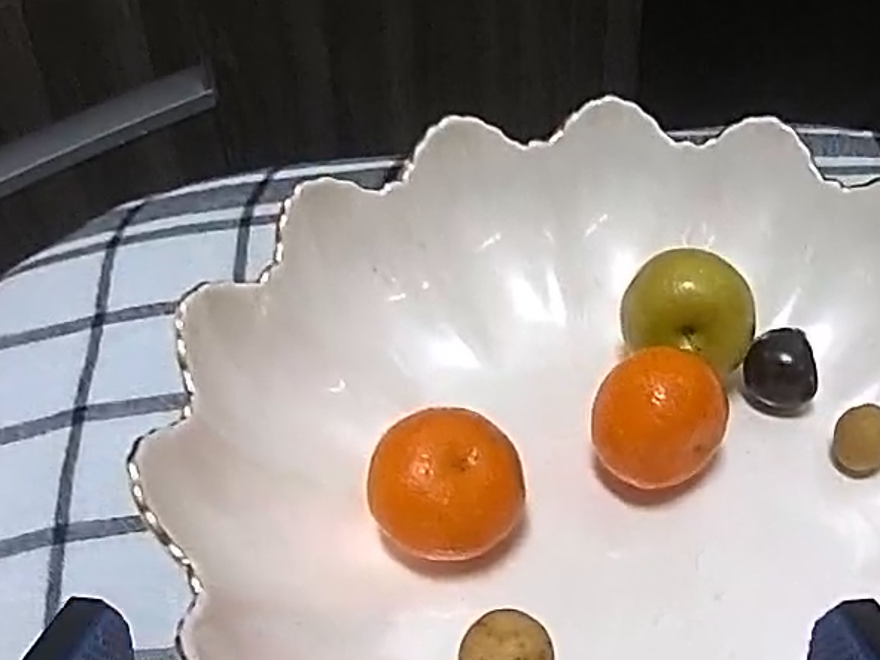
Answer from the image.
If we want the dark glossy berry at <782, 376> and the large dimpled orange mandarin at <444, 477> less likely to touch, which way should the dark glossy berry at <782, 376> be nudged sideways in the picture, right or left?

right

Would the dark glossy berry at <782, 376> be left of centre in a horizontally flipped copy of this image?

yes

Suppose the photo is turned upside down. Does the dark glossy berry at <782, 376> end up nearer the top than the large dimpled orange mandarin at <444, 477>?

no

